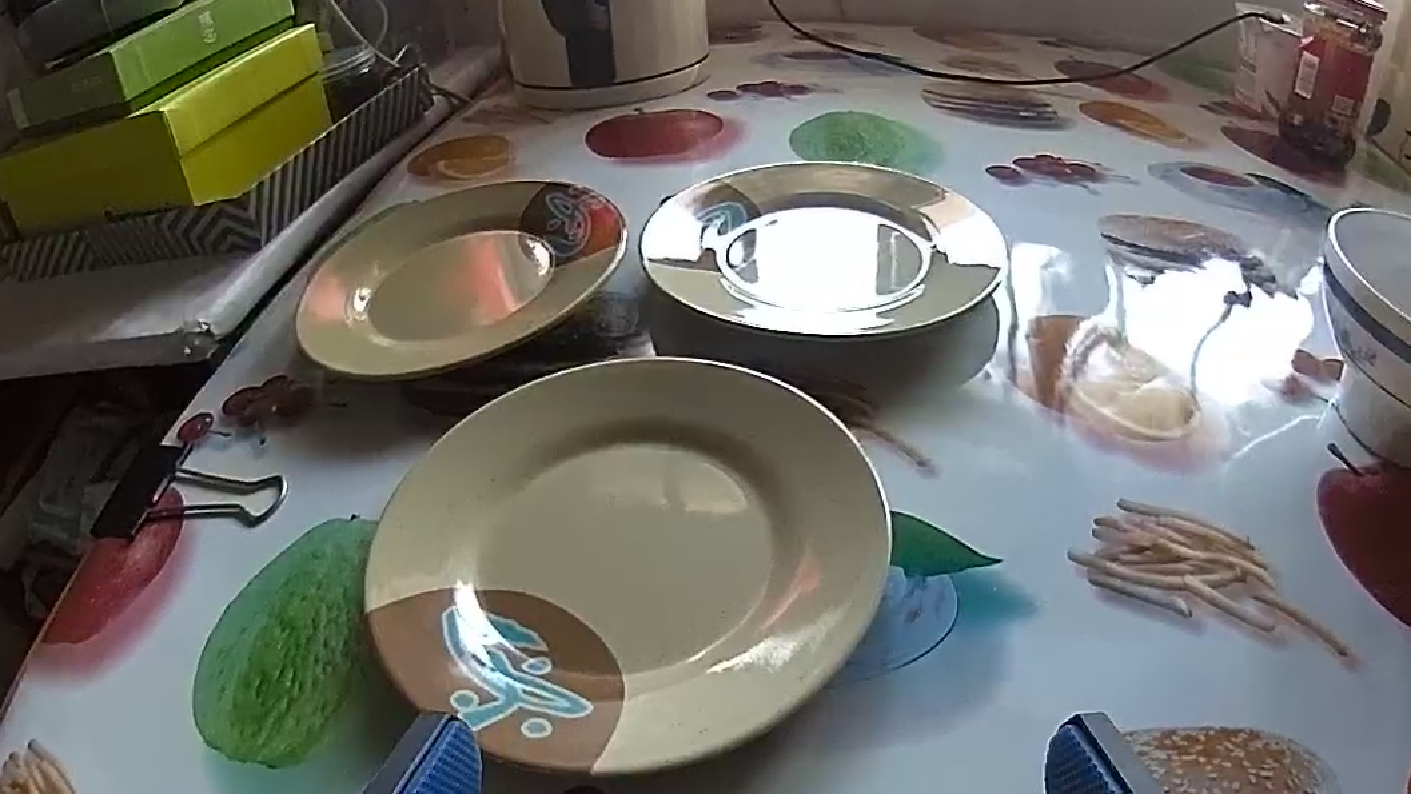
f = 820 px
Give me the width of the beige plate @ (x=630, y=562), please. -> Approximately 14.6 cm
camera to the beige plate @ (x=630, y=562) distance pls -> Approximately 23.0 cm
